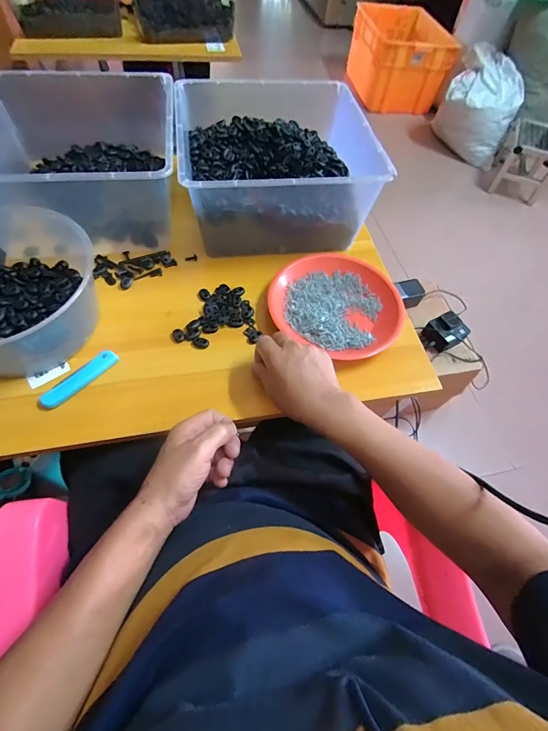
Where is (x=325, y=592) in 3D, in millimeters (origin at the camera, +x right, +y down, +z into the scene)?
(40, 176, 280)

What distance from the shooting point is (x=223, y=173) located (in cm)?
61.4

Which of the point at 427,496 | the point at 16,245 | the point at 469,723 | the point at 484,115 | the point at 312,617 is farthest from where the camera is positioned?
the point at 484,115

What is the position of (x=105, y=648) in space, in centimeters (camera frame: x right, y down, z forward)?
(-13.4, 22.5, 28.8)

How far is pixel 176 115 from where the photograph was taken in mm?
544

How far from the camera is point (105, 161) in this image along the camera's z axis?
2.135 feet

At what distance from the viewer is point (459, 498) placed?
338 mm

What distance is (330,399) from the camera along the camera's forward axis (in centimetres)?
38.9

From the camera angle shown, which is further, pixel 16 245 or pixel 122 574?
pixel 16 245

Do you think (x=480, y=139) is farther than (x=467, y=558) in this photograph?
Yes

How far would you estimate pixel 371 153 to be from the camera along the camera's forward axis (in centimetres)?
54.5

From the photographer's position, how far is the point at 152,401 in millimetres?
461

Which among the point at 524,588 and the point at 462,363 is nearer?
the point at 524,588

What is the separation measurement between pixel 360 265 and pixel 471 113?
1529 mm

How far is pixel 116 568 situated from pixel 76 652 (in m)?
0.06

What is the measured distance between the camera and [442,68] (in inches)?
68.86

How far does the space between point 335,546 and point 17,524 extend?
31.8 centimetres

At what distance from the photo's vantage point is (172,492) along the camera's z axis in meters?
0.34

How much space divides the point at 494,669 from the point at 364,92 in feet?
7.79

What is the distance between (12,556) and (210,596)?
8.80 inches

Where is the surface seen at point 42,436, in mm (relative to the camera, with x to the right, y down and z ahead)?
(-273, 83, 427)

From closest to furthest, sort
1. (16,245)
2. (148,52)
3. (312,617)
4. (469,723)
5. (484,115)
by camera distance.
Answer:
1. (469,723)
2. (312,617)
3. (16,245)
4. (148,52)
5. (484,115)

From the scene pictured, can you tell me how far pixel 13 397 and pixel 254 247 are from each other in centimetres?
39.4
